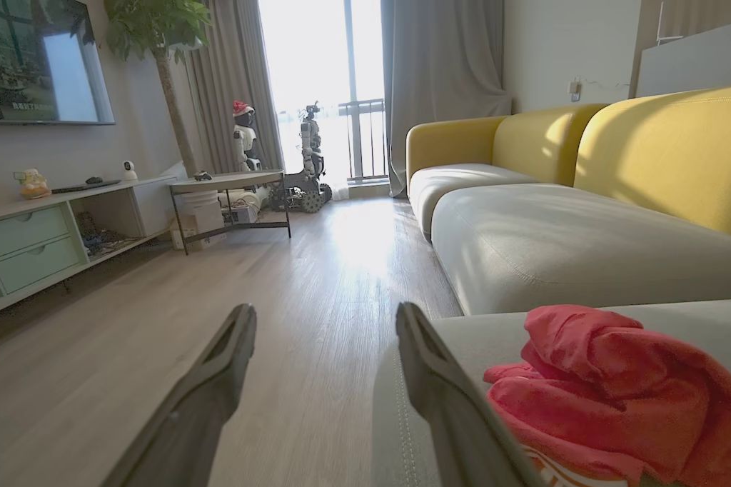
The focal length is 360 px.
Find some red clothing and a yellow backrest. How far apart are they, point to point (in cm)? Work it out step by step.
Red clothing: pixel (627, 405), depth ≈ 22.2 cm
Yellow backrest: pixel (681, 151), depth ≈ 91.7 cm
Offset across the image ≈ 85.0 cm
Depth offset = 91.7 - 22.2 = 69.5 cm
Total distance = √(offset across the image² + depth offset²) = √(85.0² + 69.5²) = 109.8 cm
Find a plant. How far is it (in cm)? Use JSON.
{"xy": [150, 23], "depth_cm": 251.7}
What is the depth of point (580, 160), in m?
1.44
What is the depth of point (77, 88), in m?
2.11
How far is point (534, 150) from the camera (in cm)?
180.9
